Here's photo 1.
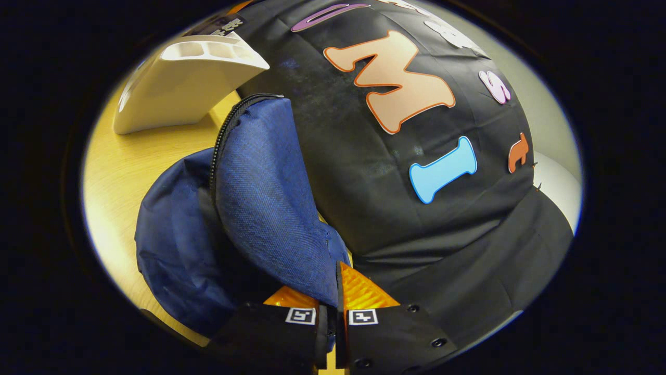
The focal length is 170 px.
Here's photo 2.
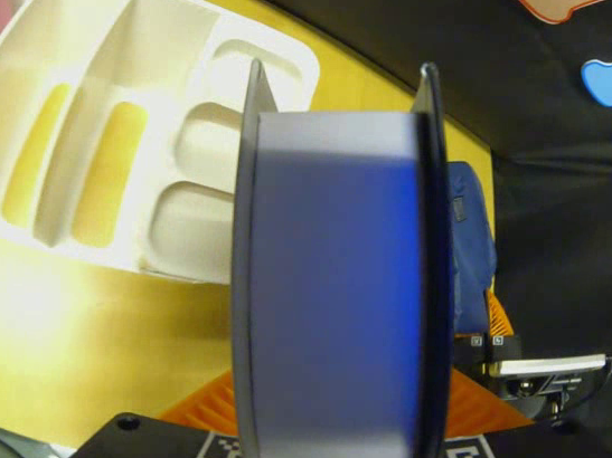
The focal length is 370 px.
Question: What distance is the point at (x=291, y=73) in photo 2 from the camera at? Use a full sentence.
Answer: The point at (x=291, y=73) in photo 2 appears at a camera distance of 294 mm.

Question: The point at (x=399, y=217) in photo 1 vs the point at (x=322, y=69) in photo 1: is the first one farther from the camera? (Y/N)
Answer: Y

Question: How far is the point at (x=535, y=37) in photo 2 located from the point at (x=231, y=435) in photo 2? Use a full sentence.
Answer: Going straight from the point at (x=535, y=37) in photo 2 to the point at (x=231, y=435) in photo 2 covers 566 mm.

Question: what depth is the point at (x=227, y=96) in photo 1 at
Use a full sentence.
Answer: The range from the camera to the point at (x=227, y=96) in photo 1 is 384 mm.

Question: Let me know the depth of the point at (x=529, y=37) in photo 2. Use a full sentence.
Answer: The range from the camera to the point at (x=529, y=37) in photo 2 is 360 mm.

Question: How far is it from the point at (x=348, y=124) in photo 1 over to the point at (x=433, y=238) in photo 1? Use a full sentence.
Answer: The point at (x=433, y=238) in photo 1 lies at a distance from the point at (x=348, y=124) in photo 1 of about 650 mm.

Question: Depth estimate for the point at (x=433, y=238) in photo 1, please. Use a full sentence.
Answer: The point at (x=433, y=238) in photo 1 sits 643 mm from the camera.

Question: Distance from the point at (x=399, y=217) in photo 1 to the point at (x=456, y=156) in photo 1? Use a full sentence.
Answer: The actual distance between the point at (x=456, y=156) in photo 1 and the point at (x=399, y=217) in photo 1 is close to 346 mm.

